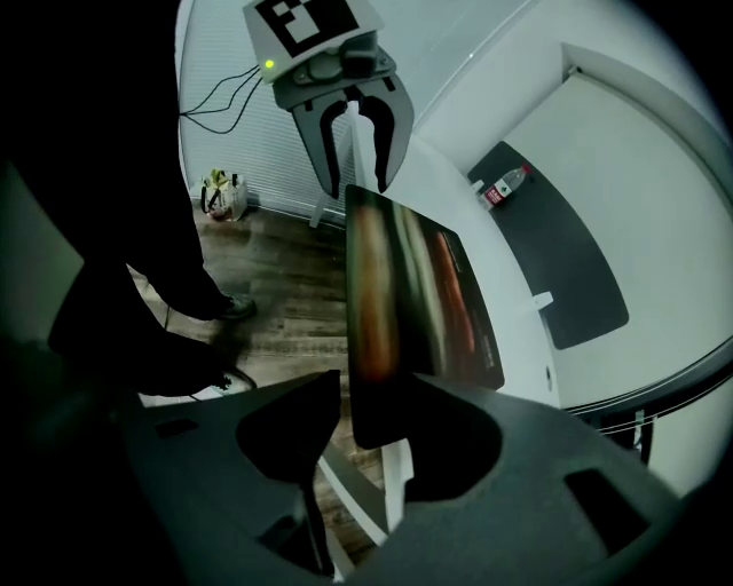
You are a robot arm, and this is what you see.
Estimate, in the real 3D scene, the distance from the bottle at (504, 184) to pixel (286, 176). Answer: 1097 mm
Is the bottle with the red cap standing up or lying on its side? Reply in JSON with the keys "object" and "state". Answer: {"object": "bottle", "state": "lying on its side"}
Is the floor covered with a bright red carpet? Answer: No, it's brownish wood-look flooring.
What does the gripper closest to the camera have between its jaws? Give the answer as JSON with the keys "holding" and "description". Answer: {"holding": true, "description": "a thin dark mat or panel with blurry orange, white and red streaks"}
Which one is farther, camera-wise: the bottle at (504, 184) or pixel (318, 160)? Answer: The bottle at (504, 184)
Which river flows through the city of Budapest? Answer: The Danube
